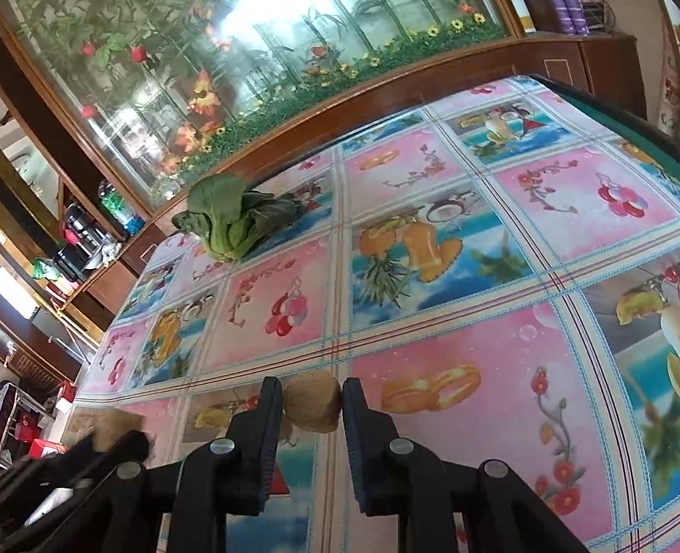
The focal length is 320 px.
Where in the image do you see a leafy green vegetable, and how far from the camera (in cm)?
(233, 219), 33.8 cm

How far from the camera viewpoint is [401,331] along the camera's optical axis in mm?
186

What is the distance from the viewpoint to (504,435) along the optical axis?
115 millimetres

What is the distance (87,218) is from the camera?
4.488 feet

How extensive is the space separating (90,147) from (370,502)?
164.5 centimetres

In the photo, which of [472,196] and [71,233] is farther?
[71,233]

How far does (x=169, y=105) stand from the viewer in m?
1.024

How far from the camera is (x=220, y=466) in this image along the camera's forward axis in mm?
63

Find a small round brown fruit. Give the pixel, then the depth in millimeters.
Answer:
(312, 403), 108 millimeters

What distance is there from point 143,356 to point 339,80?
1.108 metres

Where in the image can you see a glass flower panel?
(212, 61)

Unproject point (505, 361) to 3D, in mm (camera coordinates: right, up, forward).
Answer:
(85, -41, 141)

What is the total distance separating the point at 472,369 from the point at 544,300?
60 millimetres

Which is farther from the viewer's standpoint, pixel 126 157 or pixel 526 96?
pixel 126 157

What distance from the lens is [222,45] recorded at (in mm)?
902

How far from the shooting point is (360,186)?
35.0 centimetres

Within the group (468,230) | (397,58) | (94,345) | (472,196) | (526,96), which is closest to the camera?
(468,230)

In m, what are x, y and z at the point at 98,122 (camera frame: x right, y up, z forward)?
(-1.071, 0.749, 0.996)

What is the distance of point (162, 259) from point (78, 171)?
1236 mm

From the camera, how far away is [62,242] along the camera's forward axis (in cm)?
145.2
